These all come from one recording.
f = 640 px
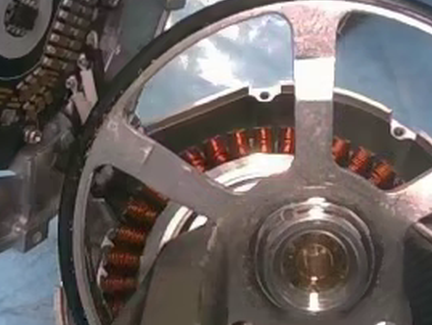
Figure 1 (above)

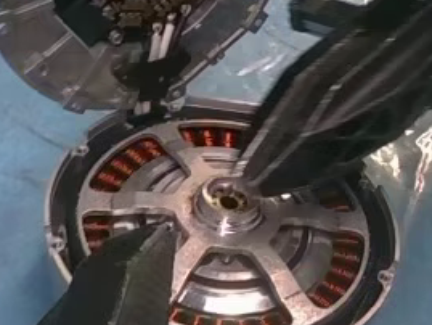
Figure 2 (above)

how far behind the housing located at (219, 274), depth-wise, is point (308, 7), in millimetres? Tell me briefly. Point (308, 7) is farther by 49 mm.
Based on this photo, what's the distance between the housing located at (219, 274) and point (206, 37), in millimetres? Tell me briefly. Approximately 69 mm.
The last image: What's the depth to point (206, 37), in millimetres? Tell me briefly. That's 182 mm.
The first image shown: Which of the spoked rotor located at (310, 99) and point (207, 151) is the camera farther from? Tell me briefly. Point (207, 151).
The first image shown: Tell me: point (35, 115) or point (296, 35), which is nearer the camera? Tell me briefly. That would be point (296, 35).
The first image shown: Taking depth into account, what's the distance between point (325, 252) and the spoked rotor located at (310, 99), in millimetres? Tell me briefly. 23 mm
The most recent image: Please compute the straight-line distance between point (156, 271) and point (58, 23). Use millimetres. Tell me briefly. It's about 83 mm.
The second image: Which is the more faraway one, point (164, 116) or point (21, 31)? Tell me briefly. That would be point (164, 116).
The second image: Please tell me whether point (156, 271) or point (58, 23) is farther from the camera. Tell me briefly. Point (58, 23) is further away.
